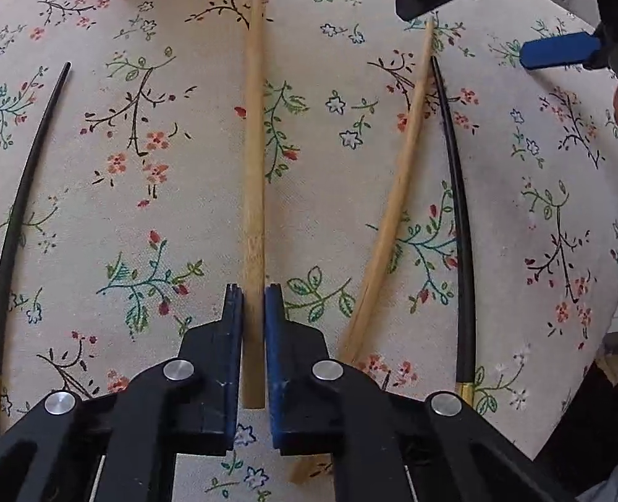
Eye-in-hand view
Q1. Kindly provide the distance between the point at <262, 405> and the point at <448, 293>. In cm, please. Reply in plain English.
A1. Looks like 8.5 centimetres.

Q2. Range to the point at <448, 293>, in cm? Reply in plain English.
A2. The point at <448, 293> sits about 15.1 centimetres away.

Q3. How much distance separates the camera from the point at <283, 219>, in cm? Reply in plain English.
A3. Estimated at 15.0 centimetres.

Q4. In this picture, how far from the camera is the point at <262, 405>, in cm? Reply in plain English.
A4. Depth: 12.6 centimetres.

